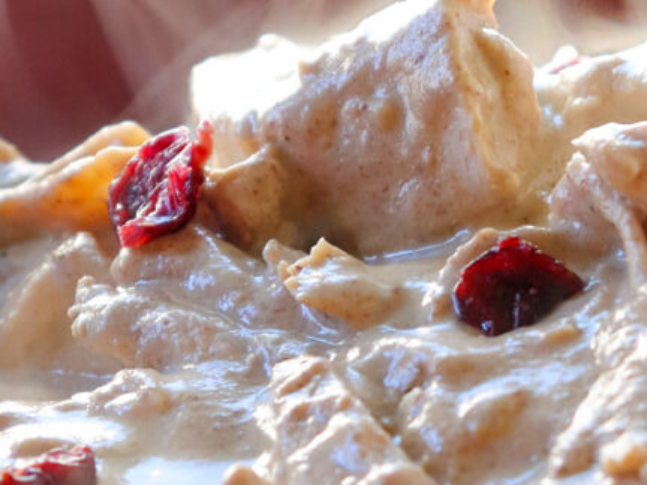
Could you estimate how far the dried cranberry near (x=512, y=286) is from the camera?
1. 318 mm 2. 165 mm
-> 1
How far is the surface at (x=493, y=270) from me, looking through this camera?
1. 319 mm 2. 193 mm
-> 1
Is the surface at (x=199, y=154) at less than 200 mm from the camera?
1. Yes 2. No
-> 2
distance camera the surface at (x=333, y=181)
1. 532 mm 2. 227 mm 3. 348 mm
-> 3
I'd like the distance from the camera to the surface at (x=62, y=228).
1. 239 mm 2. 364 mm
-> 2
